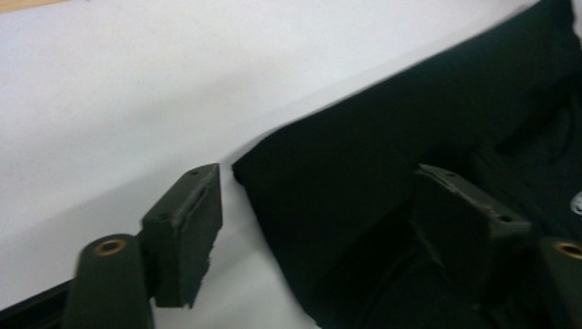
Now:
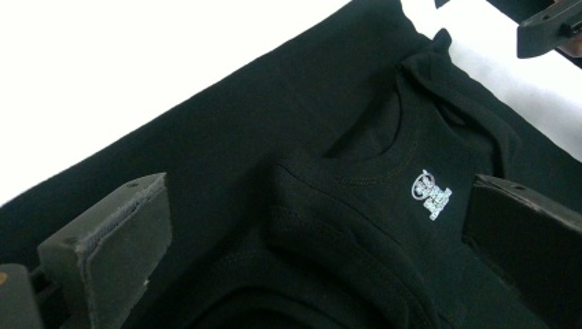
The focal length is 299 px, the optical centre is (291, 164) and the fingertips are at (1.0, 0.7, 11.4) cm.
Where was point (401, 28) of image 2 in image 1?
[565, 46]
